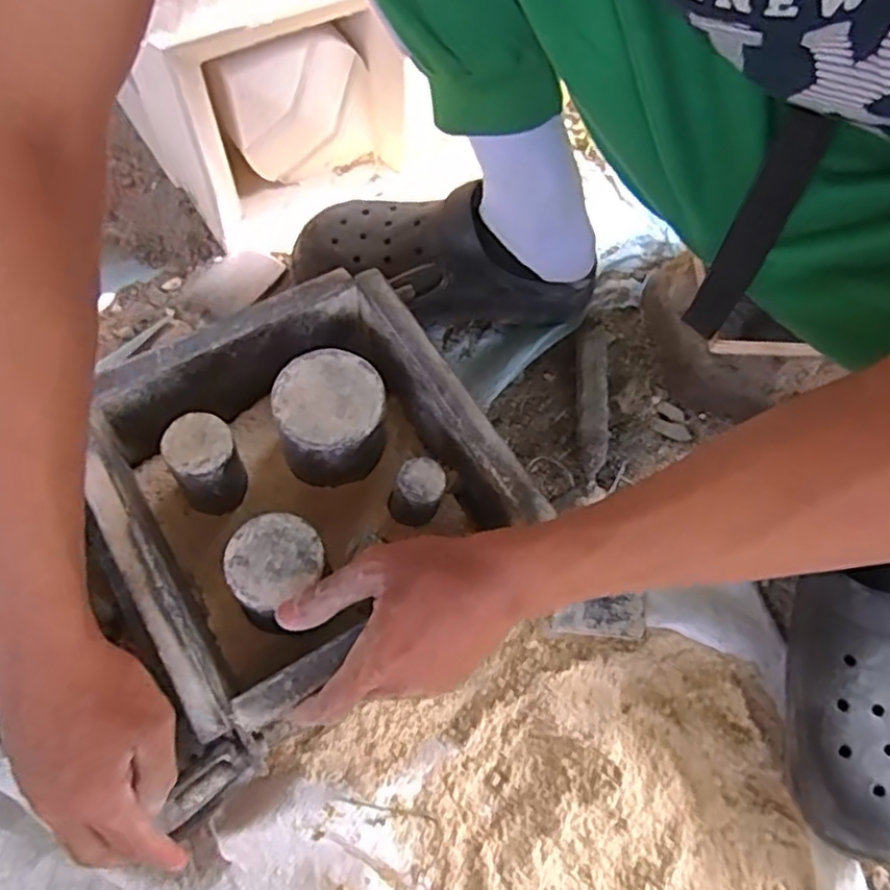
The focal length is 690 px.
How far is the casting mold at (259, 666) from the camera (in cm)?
45.6
